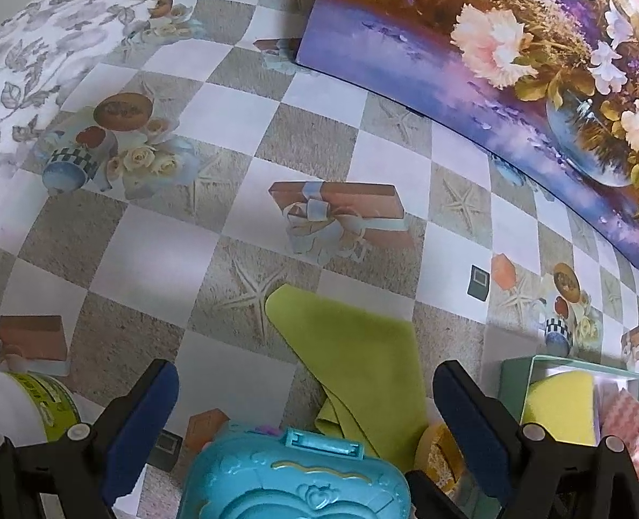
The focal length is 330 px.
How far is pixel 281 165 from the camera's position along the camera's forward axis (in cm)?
22.3

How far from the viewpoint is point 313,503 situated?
8.4cm

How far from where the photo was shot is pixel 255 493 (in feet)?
0.268

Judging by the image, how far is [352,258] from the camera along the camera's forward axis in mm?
213

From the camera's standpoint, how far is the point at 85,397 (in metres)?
0.142

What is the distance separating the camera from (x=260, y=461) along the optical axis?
87mm

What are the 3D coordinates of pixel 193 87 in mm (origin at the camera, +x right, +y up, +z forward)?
(-101, 142, 229)

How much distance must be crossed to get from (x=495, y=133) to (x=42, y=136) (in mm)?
405

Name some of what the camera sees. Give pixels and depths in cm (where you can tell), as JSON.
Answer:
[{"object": "flower painting", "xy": [547, 37]}, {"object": "green cloth", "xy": [359, 360], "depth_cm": 18.5}, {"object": "turquoise heart-shaped case", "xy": [295, 511], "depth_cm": 8.1}]

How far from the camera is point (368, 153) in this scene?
24.6 centimetres

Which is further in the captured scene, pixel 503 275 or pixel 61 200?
pixel 503 275

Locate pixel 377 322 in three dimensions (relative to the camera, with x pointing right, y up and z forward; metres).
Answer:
(0.036, -0.039, 0.197)

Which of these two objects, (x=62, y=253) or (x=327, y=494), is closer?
(x=327, y=494)

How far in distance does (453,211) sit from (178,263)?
206mm

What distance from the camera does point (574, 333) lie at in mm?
250

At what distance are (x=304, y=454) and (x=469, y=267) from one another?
19.5 centimetres

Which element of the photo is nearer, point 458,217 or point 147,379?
point 147,379

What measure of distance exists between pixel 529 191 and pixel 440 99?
136 millimetres
